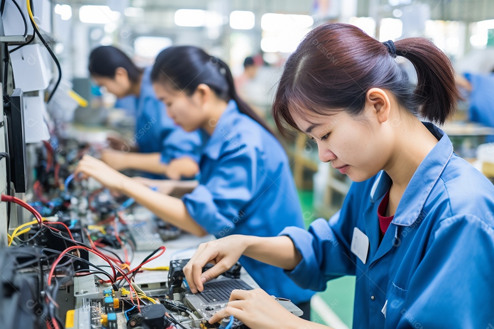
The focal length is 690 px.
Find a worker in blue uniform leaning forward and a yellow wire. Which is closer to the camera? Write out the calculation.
Worker in blue uniform leaning forward: at (224, 164), depth ≈ 210.0 cm
Yellow wire: at (23, 231), depth ≈ 172.8 cm
Depths: 172.8 < 210.0
Closer to the camera: yellow wire
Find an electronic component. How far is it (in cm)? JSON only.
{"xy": [17, 139], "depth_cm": 163.4}
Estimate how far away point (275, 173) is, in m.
2.125
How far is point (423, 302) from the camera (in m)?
1.312
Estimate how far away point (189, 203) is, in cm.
206.7
